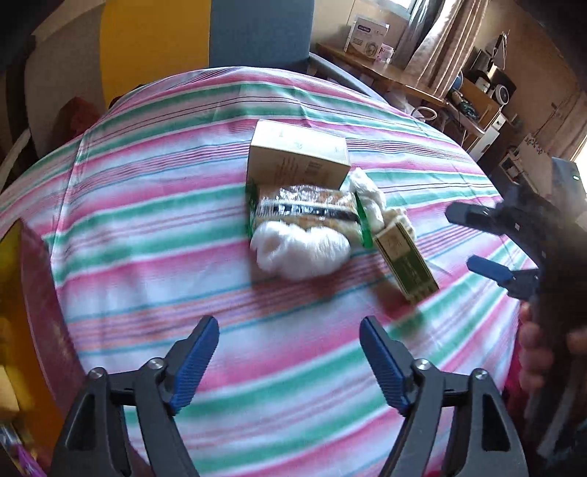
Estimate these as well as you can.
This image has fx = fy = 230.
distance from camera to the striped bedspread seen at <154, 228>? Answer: Looks like 7.1in.
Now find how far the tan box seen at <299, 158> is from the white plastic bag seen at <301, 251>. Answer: It comes to 3.7in.
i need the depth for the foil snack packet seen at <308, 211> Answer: Somewhere near 7.4in.
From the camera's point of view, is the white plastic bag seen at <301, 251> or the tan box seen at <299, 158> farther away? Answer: That's the tan box.
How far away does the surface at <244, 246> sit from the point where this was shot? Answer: 7.5in from the camera.
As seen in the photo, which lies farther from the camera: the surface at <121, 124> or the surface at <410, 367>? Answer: Looks like the surface at <121, 124>.
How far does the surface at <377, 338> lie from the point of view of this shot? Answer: Roughly 3.6in from the viewpoint.
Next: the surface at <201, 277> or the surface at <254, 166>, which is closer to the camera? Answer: The surface at <201, 277> is nearer.
